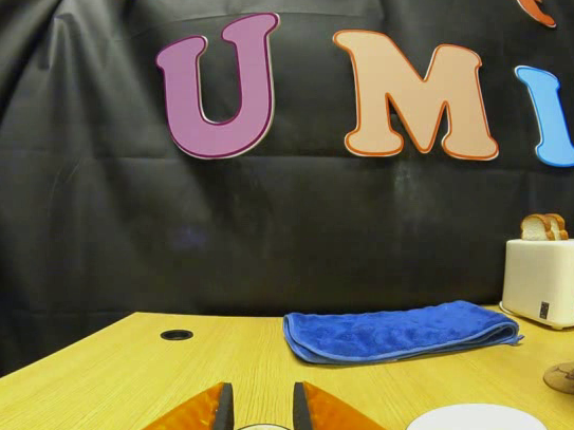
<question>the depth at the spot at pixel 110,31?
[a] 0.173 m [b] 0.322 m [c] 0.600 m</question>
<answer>c</answer>
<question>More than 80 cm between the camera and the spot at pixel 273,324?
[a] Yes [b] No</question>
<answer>b</answer>
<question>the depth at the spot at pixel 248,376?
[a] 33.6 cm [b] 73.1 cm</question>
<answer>a</answer>
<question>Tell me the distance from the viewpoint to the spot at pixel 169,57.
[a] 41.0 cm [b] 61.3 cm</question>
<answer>b</answer>
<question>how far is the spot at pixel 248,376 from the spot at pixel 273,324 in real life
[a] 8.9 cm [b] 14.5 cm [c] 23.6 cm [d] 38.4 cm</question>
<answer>c</answer>
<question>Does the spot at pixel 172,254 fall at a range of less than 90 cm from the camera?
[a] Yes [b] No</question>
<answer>a</answer>
